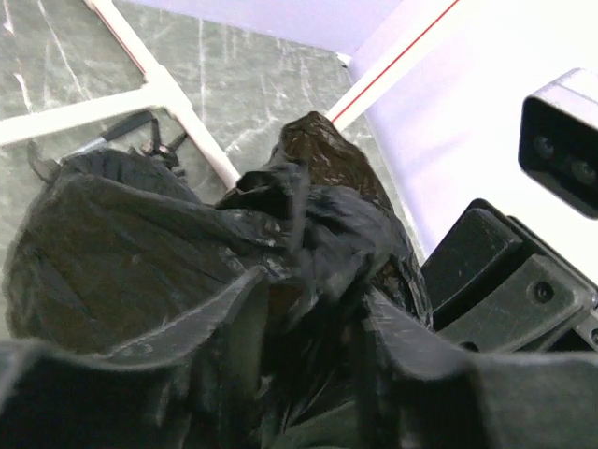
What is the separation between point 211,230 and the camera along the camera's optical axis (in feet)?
0.475

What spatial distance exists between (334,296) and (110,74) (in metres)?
0.551

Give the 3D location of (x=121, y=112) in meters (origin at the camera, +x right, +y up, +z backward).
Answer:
(-0.223, 0.141, -0.520)

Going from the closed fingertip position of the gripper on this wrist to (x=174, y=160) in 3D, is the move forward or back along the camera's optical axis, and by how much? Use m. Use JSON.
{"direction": "forward", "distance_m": 0.398}

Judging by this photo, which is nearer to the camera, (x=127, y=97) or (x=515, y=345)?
(x=515, y=345)

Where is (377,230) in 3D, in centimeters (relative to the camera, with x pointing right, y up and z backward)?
(2.8, -0.2, -14.2)

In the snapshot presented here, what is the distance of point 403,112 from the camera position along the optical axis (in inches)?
33.47

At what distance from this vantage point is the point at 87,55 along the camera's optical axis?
546 millimetres

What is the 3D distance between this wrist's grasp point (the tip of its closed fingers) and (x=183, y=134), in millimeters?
476

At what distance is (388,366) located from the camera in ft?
0.211

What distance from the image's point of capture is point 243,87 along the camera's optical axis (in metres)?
0.687

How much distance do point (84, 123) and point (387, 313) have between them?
0.498 meters

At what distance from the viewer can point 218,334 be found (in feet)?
0.285

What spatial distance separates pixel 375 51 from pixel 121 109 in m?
0.591

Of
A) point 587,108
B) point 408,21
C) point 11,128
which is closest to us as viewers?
point 587,108

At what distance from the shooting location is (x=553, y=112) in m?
0.134

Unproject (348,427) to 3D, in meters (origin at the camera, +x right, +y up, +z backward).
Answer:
(0.018, -0.075, -0.148)

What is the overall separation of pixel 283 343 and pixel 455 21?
0.967 feet

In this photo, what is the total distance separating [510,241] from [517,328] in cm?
3.1

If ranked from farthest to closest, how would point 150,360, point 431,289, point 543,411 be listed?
point 431,289 > point 150,360 > point 543,411

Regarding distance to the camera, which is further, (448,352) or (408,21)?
(408,21)

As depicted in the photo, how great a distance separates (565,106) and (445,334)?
8.9cm

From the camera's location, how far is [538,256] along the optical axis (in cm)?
13.8

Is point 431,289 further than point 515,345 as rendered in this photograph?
Yes

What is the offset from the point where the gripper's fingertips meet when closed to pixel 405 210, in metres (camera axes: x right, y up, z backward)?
(0.223, 0.049, -0.687)

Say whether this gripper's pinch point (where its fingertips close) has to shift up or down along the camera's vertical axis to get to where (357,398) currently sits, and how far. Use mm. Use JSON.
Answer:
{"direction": "down", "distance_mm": 31}

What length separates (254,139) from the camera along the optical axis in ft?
2.140
